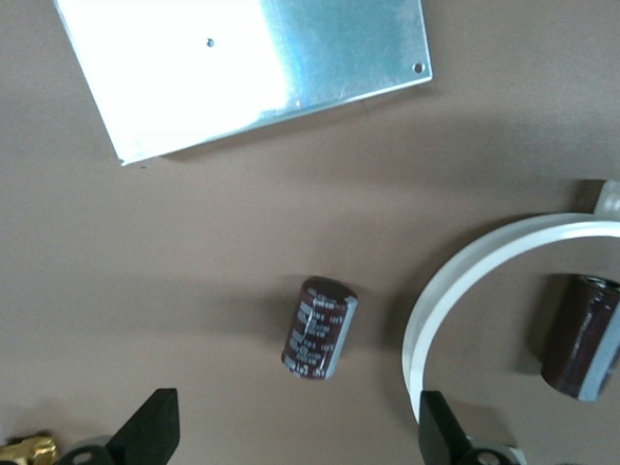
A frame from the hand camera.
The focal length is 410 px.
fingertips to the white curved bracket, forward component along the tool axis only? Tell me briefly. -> 3.5 cm.
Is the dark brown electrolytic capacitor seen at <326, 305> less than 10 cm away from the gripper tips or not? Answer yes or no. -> yes
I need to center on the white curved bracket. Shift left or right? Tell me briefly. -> Right, I think.
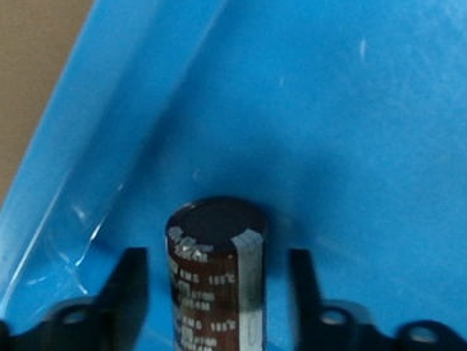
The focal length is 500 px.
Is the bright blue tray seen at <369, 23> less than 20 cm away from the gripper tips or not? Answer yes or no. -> yes
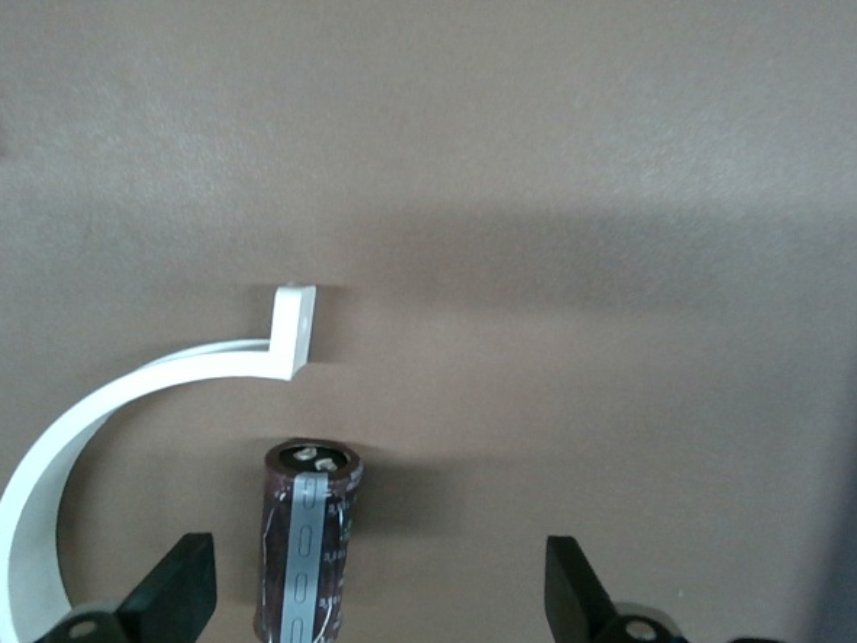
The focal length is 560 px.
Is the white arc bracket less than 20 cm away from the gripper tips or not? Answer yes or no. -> yes
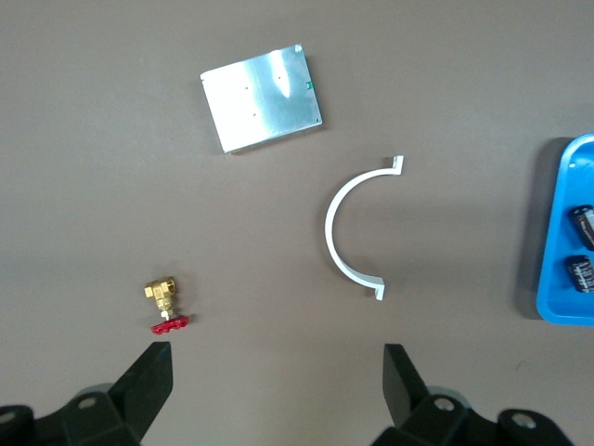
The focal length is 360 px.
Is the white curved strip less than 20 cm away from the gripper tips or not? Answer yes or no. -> no
